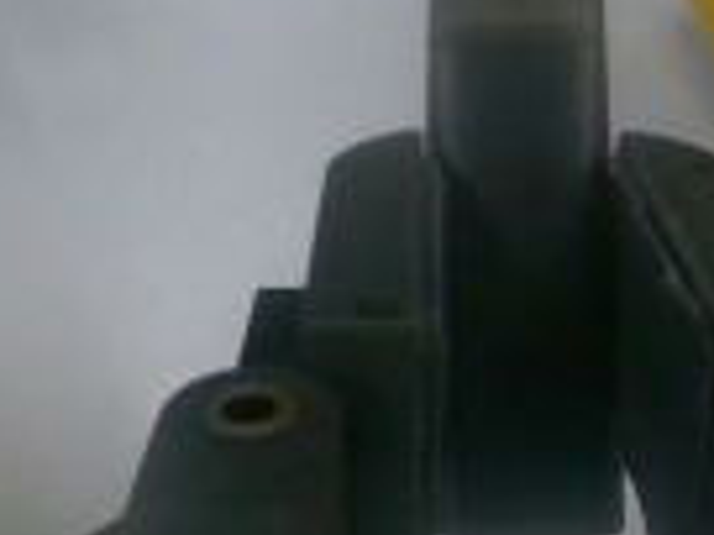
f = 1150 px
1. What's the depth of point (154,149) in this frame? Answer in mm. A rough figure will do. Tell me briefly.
The camera is separated from point (154,149) by 360 mm.
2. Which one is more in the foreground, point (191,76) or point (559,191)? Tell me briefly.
Between point (191,76) and point (559,191), the lens is nearest to point (559,191).
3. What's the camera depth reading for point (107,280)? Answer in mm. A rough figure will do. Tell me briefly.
From the viewpoint of this photo, point (107,280) is 334 mm away.
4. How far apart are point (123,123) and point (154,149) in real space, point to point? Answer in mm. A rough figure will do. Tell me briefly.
A string stretched from point (123,123) to point (154,149) would measure 16 mm.
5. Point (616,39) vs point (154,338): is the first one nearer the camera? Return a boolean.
false
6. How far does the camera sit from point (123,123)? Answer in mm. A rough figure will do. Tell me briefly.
From the lens, point (123,123) is about 366 mm away.
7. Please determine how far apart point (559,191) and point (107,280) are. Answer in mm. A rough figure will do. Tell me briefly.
The 3D distance between point (559,191) and point (107,280) comes to 260 mm.
